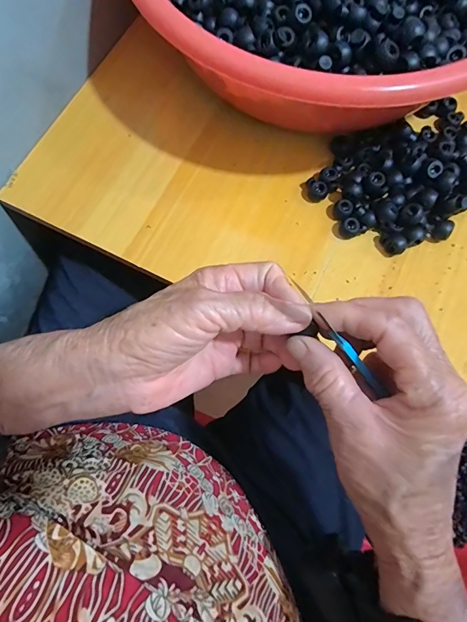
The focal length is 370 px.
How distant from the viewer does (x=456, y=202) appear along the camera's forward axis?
31.5 centimetres

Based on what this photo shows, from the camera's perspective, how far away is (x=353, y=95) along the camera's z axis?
0.814ft

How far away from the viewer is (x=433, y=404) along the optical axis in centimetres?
17.0

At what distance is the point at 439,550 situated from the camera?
18.3 centimetres

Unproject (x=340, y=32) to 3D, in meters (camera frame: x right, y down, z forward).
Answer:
(0.080, -0.208, 0.278)

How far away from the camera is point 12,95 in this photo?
1.017ft

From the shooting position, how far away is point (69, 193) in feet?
1.124

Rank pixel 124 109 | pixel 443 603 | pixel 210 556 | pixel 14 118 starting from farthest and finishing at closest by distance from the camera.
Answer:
pixel 124 109, pixel 14 118, pixel 210 556, pixel 443 603

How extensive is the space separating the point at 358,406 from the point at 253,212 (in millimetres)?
211

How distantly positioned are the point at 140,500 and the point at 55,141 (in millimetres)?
329

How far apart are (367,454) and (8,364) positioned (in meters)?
0.195

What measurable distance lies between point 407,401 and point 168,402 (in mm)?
132

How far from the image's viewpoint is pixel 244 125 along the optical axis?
37.2 centimetres

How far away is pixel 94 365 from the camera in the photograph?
7.78 inches

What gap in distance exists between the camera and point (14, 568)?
0.623 feet

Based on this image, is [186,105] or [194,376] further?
[186,105]

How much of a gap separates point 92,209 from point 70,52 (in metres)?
0.147

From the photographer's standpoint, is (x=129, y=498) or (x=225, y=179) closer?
(x=129, y=498)

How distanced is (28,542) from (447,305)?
342mm

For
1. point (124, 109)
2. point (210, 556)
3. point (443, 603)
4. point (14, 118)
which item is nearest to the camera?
point (443, 603)

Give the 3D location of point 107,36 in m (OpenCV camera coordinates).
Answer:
(-0.129, -0.281, 0.380)

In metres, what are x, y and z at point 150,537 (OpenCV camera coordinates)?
(-0.052, 0.144, 0.236)

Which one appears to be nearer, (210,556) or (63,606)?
(63,606)
